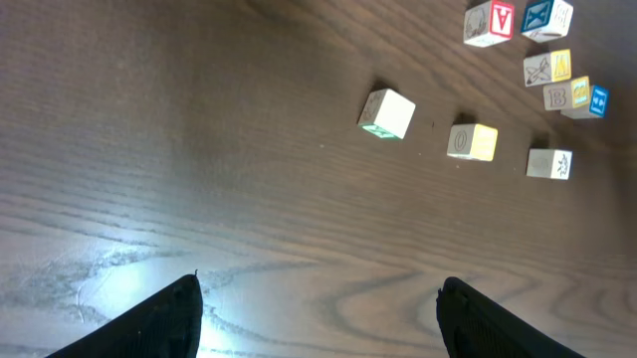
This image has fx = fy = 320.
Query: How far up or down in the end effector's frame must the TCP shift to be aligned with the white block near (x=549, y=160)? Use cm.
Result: 6.0 cm down
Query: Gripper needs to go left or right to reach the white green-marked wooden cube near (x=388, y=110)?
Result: Right
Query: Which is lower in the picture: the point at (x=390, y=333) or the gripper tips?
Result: The point at (x=390, y=333)
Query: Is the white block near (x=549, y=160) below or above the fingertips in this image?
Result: Above
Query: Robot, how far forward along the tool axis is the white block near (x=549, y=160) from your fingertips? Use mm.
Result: About 245 mm
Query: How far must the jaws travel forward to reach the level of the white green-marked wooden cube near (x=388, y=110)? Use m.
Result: About 0.179 m
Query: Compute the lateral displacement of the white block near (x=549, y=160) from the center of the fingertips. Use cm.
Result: 24.4 cm right
